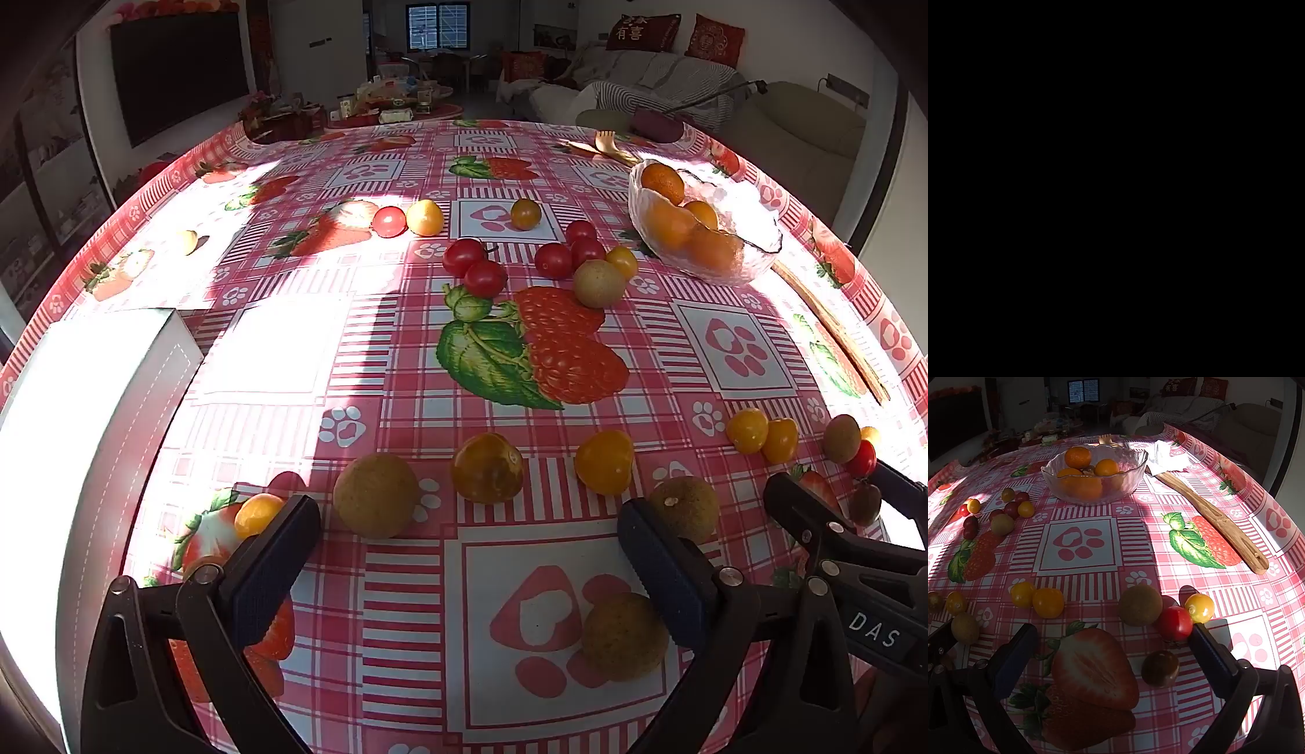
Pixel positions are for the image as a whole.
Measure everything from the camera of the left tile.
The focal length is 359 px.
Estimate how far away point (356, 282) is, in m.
0.184
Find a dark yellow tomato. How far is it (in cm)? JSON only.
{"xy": [488, 467], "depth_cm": 10.2}
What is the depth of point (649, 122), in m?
0.804
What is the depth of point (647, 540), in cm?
8.5
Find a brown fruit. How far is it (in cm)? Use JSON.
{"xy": [375, 493], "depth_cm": 9.5}
